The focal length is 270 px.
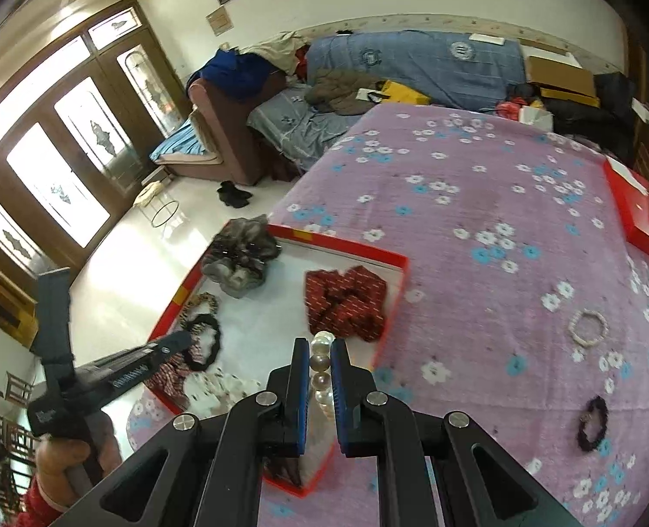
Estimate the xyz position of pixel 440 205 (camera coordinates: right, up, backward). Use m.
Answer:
(0.166, 0.084, -0.352)

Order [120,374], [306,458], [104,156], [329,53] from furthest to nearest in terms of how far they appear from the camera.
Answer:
[104,156]
[329,53]
[306,458]
[120,374]

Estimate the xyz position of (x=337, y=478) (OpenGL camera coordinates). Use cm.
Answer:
(1.4, -19.8, -18.7)

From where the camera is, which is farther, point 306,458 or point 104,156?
point 104,156

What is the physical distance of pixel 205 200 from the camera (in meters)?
2.078

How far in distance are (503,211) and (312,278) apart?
0.291 m

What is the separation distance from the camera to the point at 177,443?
0.048m

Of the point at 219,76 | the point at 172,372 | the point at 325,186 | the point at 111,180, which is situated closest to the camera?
the point at 172,372

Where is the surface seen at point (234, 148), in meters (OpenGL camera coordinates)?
(-0.605, 0.789, -1.625)

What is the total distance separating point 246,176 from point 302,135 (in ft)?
2.093

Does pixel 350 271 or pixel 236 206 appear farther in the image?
pixel 236 206

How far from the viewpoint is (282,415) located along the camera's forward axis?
6.9 cm

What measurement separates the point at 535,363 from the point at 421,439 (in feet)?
0.798

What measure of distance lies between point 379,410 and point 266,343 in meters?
0.233

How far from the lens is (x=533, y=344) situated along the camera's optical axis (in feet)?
0.689

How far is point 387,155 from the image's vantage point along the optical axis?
17.84 inches

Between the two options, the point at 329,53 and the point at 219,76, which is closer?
the point at 219,76

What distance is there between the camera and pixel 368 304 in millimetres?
258

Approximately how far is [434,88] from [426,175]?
4.099ft

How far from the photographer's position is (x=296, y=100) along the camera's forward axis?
1.526 metres

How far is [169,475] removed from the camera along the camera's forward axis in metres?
0.038

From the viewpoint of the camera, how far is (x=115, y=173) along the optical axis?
238.4cm

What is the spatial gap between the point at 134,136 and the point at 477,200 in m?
3.625
